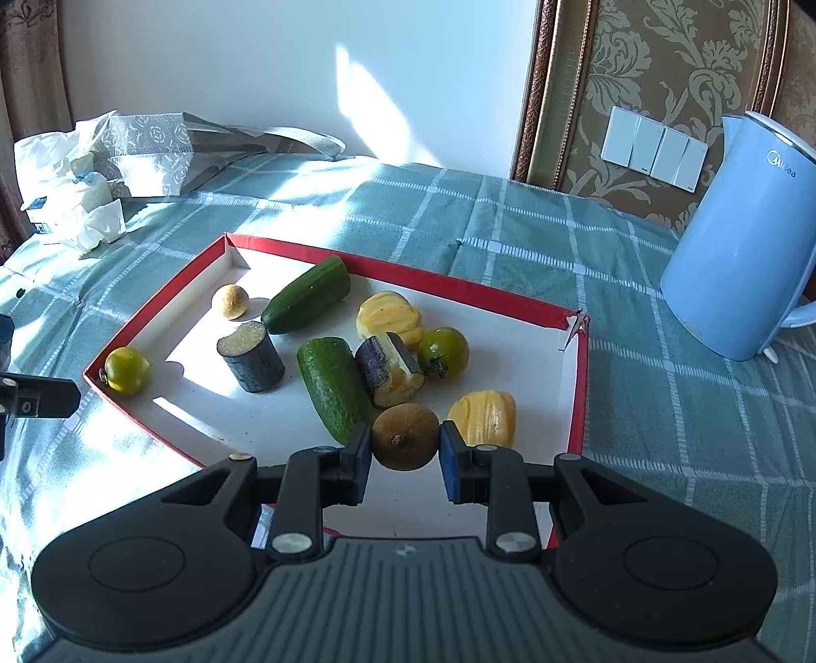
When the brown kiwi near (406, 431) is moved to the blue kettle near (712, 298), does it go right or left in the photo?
right
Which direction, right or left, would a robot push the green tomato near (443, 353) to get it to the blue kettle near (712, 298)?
right
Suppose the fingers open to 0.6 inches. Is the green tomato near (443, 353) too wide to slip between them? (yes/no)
yes
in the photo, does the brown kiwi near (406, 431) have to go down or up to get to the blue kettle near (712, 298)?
up
